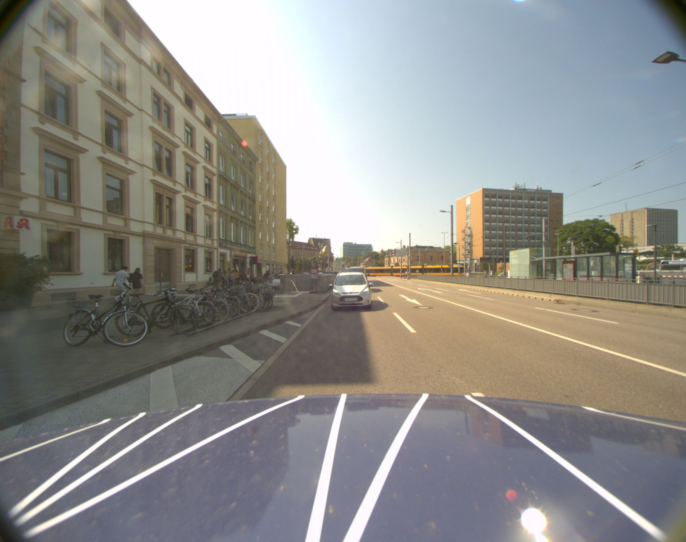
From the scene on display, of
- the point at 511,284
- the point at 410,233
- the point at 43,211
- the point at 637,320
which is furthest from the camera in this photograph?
the point at 410,233

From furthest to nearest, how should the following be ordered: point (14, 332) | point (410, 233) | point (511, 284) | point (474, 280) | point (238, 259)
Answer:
point (410, 233) > point (238, 259) > point (474, 280) > point (511, 284) > point (14, 332)

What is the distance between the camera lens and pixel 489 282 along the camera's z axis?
1972 centimetres

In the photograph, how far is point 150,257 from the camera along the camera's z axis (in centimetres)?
1560

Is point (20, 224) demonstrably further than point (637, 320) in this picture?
Yes

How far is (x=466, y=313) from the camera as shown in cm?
895

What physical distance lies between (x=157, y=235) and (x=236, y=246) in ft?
36.6

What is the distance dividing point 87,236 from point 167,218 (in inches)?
241

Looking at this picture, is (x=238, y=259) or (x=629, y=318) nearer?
(x=629, y=318)

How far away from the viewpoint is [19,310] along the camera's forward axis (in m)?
9.03

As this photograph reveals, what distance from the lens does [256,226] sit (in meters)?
32.8

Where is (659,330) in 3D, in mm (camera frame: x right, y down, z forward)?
(8671, 1573, 6632)

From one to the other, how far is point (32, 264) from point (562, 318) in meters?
19.3

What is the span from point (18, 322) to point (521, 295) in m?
23.4

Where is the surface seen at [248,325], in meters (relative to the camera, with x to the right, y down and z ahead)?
(-2.89, 1.55, 7.23)

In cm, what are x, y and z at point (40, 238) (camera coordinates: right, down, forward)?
(-1295, -151, 1025)

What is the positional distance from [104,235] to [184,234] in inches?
242

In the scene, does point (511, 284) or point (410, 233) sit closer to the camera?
point (511, 284)

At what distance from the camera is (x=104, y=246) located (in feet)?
42.2

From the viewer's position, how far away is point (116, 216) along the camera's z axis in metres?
13.7

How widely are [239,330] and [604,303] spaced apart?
582 inches

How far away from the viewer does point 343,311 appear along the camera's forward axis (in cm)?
1044

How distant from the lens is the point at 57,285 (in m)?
10.9
